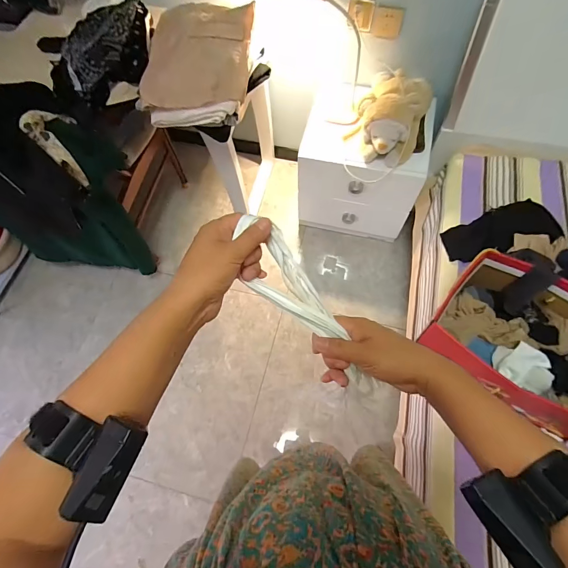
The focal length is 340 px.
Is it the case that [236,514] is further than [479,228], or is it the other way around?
[479,228]

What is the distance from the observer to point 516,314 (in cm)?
84.7

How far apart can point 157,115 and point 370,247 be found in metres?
1.047

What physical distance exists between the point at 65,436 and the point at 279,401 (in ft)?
3.755

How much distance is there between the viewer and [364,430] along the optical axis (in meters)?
1.314

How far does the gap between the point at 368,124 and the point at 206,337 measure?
103.1 cm

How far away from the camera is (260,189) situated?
173.0 centimetres

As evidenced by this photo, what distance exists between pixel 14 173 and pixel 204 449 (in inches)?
43.72

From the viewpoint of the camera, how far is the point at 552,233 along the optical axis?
0.999m

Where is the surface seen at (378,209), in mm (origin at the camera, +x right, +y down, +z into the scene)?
(392, -309, 1403)

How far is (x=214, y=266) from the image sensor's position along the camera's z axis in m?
0.325

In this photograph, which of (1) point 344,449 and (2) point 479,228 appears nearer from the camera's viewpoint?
(2) point 479,228

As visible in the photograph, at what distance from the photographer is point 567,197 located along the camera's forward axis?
111.8cm

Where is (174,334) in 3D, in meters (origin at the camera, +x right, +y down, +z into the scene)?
(-0.102, 0.047, 0.313)

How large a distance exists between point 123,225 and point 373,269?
3.411ft

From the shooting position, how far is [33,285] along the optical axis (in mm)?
1546

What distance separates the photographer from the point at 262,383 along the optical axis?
1355 millimetres

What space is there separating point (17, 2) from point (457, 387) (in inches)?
78.36

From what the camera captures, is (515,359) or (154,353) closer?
(154,353)

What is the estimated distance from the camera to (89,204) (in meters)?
1.040

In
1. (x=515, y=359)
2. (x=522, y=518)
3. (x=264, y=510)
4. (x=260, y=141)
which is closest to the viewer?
(x=522, y=518)

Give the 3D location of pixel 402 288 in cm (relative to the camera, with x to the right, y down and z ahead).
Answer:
(51.2, 2.2, 146.5)

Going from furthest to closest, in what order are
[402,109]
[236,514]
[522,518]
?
[402,109] → [236,514] → [522,518]
